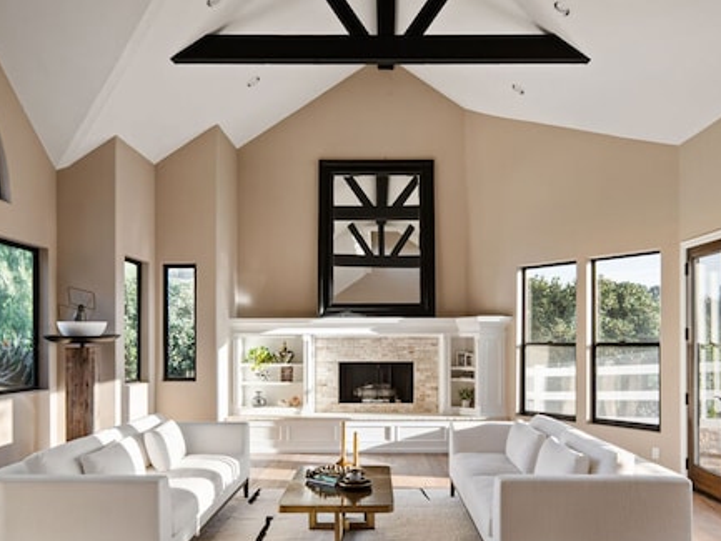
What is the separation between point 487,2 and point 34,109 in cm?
384

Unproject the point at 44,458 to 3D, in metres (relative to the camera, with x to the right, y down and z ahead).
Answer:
(-1.70, 1.01, 3.78)

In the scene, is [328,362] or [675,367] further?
[328,362]

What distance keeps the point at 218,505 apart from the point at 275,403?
12.1ft

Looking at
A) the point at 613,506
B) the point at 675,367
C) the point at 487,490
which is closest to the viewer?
the point at 613,506

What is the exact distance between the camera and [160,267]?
7.81 meters

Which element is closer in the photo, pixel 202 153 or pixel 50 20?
pixel 50 20

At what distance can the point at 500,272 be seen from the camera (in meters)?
8.18

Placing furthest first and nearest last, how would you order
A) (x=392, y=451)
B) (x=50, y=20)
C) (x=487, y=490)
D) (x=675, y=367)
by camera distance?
(x=392, y=451)
(x=675, y=367)
(x=50, y=20)
(x=487, y=490)

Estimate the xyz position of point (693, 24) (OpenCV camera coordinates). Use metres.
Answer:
(2.26, -1.67, 4.77)

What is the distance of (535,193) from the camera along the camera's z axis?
777 cm

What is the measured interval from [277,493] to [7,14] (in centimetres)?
422

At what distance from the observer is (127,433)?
4.87 m

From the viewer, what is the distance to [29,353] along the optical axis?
244 inches

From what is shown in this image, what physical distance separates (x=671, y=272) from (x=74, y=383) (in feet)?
17.1

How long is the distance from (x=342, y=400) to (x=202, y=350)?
1.80m

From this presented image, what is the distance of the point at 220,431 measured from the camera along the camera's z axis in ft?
18.2

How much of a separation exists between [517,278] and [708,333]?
2.47 metres

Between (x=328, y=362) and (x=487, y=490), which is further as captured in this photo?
(x=328, y=362)

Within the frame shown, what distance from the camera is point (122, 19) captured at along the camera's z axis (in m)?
5.19

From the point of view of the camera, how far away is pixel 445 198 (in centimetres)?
864

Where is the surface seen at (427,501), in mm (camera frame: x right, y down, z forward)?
(533, 1852, 5518)

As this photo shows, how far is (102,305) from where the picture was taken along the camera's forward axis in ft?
21.4
